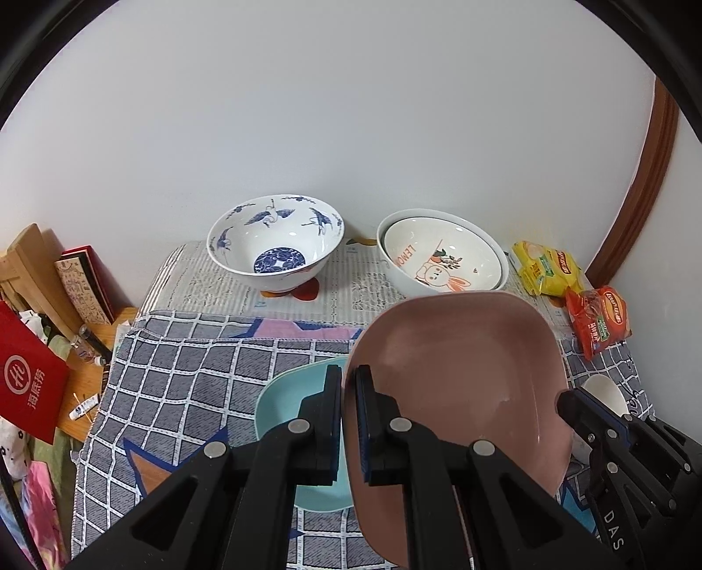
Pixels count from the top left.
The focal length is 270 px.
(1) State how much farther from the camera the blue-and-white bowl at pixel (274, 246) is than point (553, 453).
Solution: Approximately 290 millimeters.
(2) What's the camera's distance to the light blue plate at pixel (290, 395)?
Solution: 257 millimeters, roughly.
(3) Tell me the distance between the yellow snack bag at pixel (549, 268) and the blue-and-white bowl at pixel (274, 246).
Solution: Looks like 462 millimeters.
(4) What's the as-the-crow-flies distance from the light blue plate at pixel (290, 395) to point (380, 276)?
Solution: About 225 millimeters apart.
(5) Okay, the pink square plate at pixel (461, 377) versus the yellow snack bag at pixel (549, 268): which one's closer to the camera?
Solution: That's the pink square plate.
